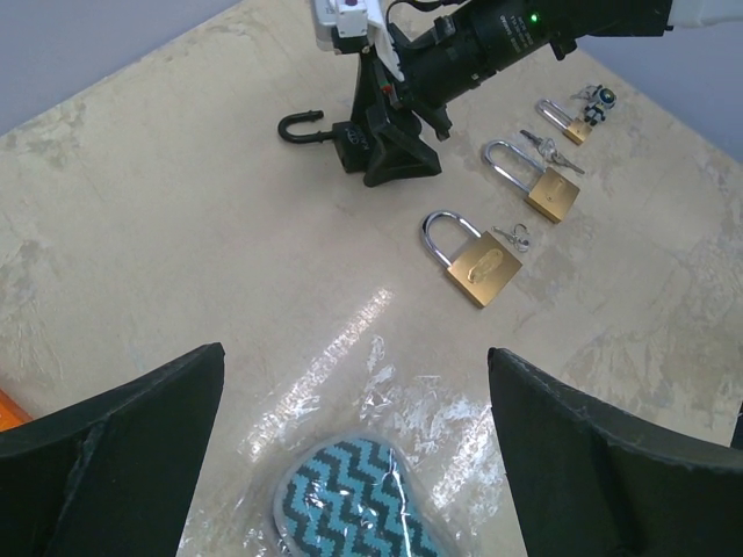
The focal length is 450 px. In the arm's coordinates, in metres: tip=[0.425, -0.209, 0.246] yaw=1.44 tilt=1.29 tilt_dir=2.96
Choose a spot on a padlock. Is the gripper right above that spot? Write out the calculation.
Padlock: pixel (348, 137)
Going straight down, the gripper lands at: (311, 438)
Error right in the image ≈ 0.017 m
Error up in the image ≈ 0.279 m
Image right, in the arm's axes = (cos(yaw), sin(yaw)) = (cos(1.44), sin(1.44)) = (0.130, 0.991)
Image up, in the arm's axes = (-sin(yaw), cos(yaw)) = (-0.991, 0.130)
Move = error right × image right + error up × image up = 0.017 × (0.130, 0.991) + 0.279 × (-0.991, 0.130) = (-0.274, 0.053) m
Target = tip + move = (0.425, -0.209) + (-0.274, 0.053) = (0.151, -0.156) m
Length of the move = √((-0.274)² + 0.053²) = 0.279 m
Lined up (within 0.02 m)? 0.279 ≥ 0.02, so no
